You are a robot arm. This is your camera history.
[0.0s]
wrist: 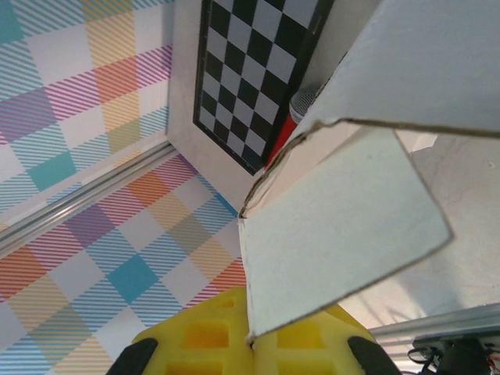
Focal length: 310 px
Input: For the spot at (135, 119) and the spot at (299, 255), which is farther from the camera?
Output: the spot at (135, 119)
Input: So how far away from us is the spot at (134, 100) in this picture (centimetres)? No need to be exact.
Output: 68 centimeters
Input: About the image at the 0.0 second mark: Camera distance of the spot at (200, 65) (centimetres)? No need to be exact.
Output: 53 centimeters
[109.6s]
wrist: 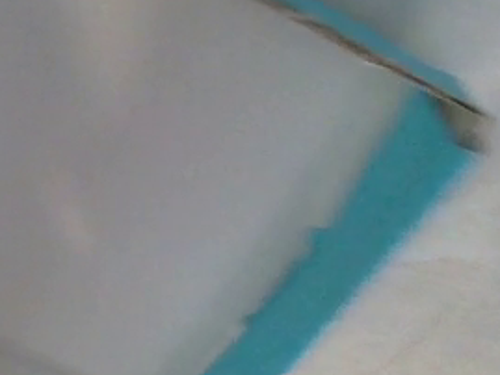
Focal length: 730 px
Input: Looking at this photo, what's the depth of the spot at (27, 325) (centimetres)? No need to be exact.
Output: 20 centimeters
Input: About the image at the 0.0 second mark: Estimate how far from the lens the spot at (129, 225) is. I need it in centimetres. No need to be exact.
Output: 79 centimeters
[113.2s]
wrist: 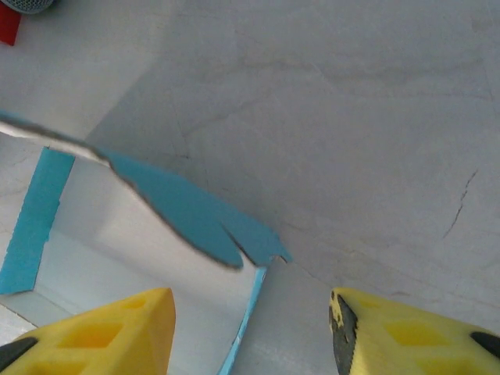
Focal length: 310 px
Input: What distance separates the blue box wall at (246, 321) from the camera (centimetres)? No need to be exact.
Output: 22 centimeters
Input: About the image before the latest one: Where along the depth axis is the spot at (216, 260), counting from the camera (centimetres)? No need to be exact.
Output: 19 centimeters
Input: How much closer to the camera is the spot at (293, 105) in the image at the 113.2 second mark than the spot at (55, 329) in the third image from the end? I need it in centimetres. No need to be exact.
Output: 42 centimeters
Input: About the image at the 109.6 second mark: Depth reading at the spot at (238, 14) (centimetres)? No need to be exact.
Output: 16 centimeters
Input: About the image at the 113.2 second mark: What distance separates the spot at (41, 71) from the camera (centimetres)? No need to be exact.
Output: 29 centimeters
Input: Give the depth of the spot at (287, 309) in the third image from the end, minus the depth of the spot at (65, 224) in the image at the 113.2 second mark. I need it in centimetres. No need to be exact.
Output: -21 centimeters
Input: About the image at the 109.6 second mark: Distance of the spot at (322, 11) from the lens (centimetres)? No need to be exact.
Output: 16 centimeters
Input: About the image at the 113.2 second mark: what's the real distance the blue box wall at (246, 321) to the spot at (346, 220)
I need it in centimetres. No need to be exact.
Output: 10 centimeters
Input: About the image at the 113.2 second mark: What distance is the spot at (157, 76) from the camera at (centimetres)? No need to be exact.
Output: 25 centimeters
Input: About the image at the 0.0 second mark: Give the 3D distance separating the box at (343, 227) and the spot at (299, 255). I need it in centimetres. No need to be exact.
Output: 1 centimeter
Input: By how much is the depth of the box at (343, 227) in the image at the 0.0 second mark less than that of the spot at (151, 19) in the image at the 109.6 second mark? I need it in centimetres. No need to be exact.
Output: 10 centimeters
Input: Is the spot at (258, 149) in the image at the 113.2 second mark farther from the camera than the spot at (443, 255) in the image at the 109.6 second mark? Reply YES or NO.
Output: YES
